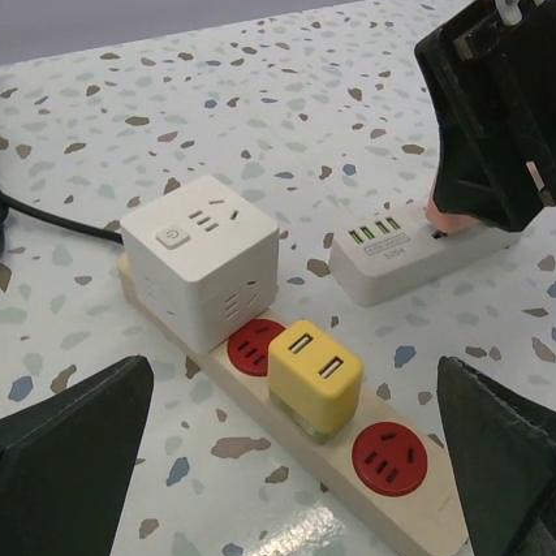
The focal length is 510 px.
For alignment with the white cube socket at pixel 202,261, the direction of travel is left.
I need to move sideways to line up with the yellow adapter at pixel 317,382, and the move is 7 mm to the right.
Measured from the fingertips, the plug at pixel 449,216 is 206 mm away.
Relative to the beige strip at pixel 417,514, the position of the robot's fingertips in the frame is higher.
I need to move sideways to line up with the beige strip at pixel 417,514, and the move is 52 mm to the right.
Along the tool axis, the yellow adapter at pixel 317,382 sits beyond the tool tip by 31 mm.
